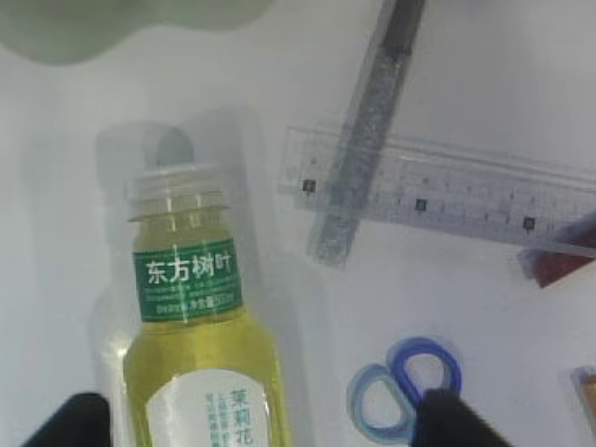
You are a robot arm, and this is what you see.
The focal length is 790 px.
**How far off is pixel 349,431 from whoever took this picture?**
36.1 cm

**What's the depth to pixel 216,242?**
29.8 cm

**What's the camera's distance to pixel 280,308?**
35.2 cm

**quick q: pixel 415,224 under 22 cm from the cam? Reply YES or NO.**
NO

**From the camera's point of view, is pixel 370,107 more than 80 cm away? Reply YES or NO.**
NO

